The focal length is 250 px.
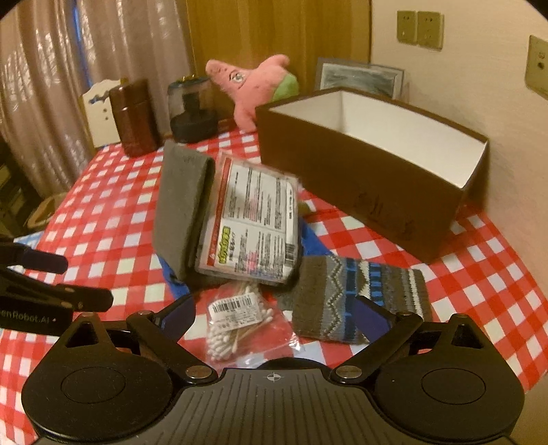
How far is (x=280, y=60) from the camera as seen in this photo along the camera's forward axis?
1.784ft

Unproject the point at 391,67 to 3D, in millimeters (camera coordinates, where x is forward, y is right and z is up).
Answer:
(451, 274, 395)

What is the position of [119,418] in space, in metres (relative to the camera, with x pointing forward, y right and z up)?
(0.035, -0.031, -0.037)

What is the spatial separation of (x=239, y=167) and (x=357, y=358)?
10.24 inches

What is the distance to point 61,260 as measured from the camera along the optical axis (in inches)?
7.09

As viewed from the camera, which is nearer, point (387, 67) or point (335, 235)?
point (335, 235)

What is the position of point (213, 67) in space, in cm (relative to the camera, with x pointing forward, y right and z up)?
(52.2, -14.8, 42.3)

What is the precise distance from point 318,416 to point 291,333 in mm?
200

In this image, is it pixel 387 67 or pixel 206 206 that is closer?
pixel 206 206

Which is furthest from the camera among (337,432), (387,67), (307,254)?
(387,67)

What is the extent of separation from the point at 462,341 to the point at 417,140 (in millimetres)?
466

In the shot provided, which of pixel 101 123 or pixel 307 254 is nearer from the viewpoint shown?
pixel 307 254

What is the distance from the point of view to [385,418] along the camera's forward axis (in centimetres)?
4.0

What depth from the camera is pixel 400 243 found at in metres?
0.298

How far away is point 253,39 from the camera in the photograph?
0.520m

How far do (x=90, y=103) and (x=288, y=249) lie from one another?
61.64 inches

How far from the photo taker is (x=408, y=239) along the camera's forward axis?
28.5 cm

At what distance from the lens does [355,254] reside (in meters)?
0.302

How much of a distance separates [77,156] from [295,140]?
1.815 meters

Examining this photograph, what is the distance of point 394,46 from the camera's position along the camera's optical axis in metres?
0.459

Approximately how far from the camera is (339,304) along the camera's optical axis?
0.758 ft

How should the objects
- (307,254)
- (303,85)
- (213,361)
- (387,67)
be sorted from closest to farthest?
(213,361), (307,254), (387,67), (303,85)

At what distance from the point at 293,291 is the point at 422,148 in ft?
1.261
